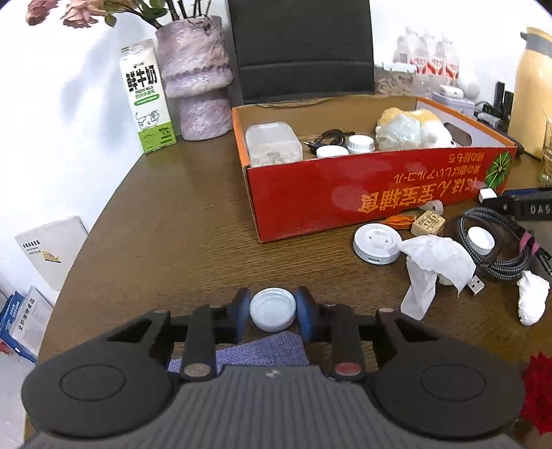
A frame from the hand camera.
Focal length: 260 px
1. Looking at this photo, what's the depth of the black paper bag seen at (304, 48) in metres?
0.373
2. Looking at this photo, what's the depth of the white bottle cap seen at (273, 313) in metres?
0.145
3. Looking at this photo, what's the depth of the milk carton seen at (147, 97) in metres?
0.400
4. Looking at this photo, what's the depth of the round white disc seen at (377, 244) in metres?
0.191
5. Looking at this photo, what's the depth of the point at (65, 277) in metres?
0.783
6. Looking at this photo, what's the depth of the purple cloth seen at (262, 349) in metres?
0.139
7. What's the range from the camera to the red cardboard box seen at (345, 193) in metres?
0.194
